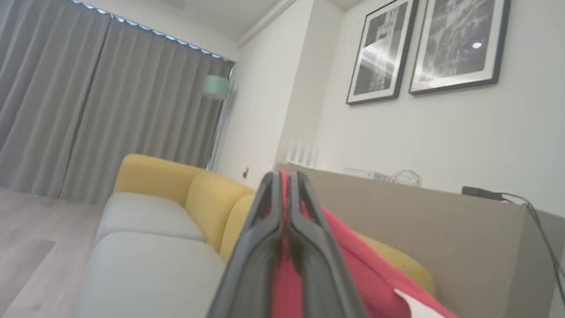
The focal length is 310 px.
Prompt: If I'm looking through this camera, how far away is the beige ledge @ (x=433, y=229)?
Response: 3.2 ft.

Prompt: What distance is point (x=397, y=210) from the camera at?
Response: 3.6 ft.

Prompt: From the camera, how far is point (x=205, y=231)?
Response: 6.4 ft.

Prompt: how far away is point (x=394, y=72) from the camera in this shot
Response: 5.1 ft.

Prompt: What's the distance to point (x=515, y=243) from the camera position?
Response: 2.5 ft.

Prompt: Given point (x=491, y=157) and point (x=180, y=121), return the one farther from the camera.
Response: Point (x=180, y=121).

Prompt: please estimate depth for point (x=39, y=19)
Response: 8.9 ft.

